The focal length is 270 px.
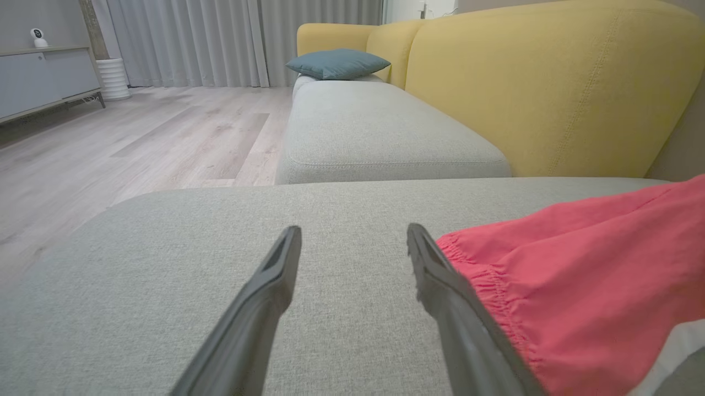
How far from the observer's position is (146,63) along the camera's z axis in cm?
304.4

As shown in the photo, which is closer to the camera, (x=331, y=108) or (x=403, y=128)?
(x=403, y=128)

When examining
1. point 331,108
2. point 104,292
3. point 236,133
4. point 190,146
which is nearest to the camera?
point 104,292

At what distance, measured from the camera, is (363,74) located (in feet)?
5.225

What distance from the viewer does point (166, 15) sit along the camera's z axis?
283.0cm

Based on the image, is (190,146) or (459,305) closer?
(459,305)

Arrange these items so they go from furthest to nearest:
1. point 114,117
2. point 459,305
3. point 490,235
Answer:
point 114,117 → point 490,235 → point 459,305

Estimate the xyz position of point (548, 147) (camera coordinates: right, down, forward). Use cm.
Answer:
(44.0, -14.2, 59.2)

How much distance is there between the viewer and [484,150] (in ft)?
2.106

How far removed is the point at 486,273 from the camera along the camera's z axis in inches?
7.05

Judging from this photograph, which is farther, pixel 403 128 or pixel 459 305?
pixel 403 128

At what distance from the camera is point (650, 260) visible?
16.0 centimetres

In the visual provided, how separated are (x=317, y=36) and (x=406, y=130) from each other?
2260mm

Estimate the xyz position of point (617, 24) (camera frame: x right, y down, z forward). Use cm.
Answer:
(48.8, -34.3, 45.9)

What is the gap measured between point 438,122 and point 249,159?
999 millimetres

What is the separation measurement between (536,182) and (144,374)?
0.526 meters

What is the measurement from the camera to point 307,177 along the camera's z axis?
1.849 feet

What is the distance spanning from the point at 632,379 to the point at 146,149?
1.904 meters

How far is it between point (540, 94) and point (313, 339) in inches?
27.64

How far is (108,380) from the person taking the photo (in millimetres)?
163

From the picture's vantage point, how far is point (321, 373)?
6.75 inches

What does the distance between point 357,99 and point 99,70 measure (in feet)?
9.095

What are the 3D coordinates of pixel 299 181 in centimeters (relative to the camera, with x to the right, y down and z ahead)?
(-11.2, -6.0, 56.9)
